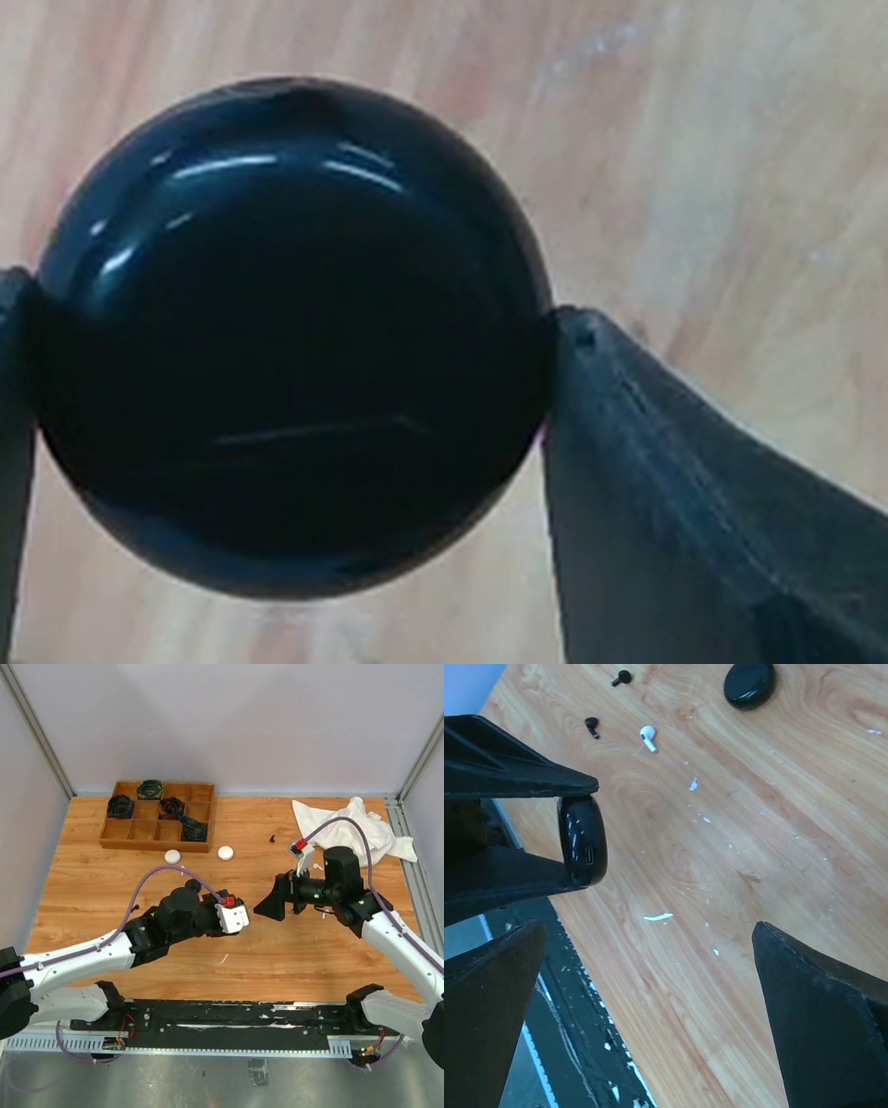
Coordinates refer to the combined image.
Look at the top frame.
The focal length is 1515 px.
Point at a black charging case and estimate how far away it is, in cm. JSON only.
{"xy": [284, 314], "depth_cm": 13.2}
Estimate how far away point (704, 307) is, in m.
0.299
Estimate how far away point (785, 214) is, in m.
0.295
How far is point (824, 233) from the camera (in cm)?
29.1
